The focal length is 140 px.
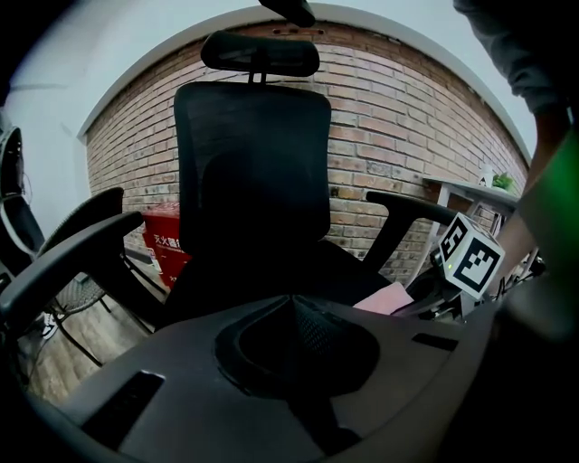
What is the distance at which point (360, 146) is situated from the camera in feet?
1.54

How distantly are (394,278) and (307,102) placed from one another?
1.03 meters

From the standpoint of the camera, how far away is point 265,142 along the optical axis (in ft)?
1.19

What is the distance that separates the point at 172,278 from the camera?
0.59 meters

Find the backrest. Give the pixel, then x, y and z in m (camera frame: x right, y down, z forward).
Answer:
(251, 155), at (-0.110, -0.210, 0.356)

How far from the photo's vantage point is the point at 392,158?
18.56 inches

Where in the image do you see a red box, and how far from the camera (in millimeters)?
[168, 252], 514 millimeters

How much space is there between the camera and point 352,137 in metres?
0.46

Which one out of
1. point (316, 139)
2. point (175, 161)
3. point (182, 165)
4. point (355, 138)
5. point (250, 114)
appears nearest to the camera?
point (182, 165)

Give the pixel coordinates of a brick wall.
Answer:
(406, 135)

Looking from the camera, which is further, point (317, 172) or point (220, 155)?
point (317, 172)

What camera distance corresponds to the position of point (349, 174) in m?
0.51

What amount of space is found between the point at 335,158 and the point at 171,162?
2.646 feet

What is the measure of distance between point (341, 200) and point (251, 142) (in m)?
0.41

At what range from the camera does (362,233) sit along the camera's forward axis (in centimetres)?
60.4

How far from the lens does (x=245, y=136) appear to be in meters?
0.34

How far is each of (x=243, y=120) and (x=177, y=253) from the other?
23.30 inches

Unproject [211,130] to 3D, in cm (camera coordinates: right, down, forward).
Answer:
(-22.4, -28.0, 31.0)

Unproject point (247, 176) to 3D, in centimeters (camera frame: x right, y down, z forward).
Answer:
(-11.9, -14.5, 36.3)
